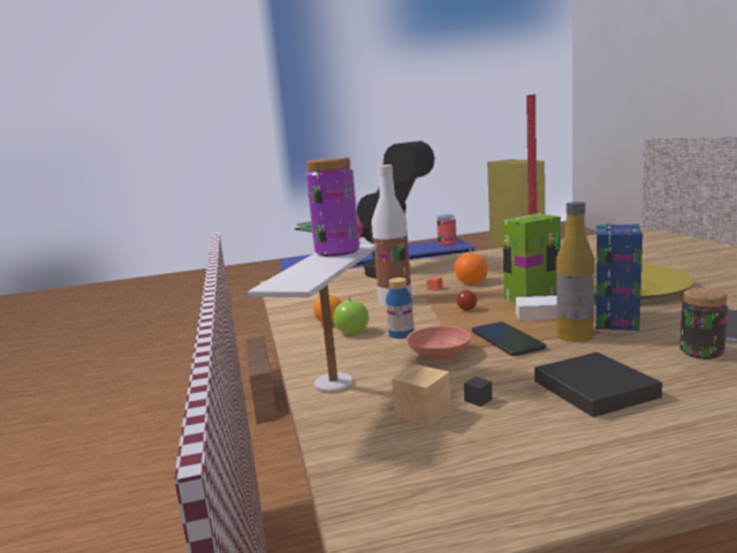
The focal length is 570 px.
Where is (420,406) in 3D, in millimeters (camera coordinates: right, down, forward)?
(67, 167, 732)

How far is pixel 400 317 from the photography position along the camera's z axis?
1038 mm

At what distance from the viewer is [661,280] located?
123.8 cm

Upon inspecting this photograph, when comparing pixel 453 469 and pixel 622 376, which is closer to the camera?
pixel 453 469

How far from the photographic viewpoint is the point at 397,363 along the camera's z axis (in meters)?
0.940

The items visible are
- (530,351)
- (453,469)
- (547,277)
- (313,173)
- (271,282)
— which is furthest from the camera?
(547,277)

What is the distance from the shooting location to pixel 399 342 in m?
1.031

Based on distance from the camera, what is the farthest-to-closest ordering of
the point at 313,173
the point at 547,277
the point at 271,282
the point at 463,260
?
the point at 463,260, the point at 547,277, the point at 313,173, the point at 271,282

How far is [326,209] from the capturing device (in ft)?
2.801

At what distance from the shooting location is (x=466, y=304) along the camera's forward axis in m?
1.148

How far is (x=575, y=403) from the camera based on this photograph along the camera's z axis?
747mm

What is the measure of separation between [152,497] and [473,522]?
5.332 feet

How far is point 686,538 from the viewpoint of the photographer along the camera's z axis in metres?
1.487

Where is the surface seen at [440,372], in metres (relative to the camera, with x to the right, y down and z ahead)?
(0.096, 0.128, 0.759)

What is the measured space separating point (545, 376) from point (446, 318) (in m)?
0.349

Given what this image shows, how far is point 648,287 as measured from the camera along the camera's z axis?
3.964ft

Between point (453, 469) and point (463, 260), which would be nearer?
point (453, 469)

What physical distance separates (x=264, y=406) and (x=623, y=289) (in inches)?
64.45

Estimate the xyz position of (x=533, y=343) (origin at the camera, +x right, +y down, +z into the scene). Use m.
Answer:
(0.275, 0.112, 0.946)

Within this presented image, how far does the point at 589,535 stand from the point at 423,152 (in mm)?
1022

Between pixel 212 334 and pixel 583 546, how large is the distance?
46.8 cm

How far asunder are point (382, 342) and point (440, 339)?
108mm

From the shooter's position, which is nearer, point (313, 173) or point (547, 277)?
point (313, 173)
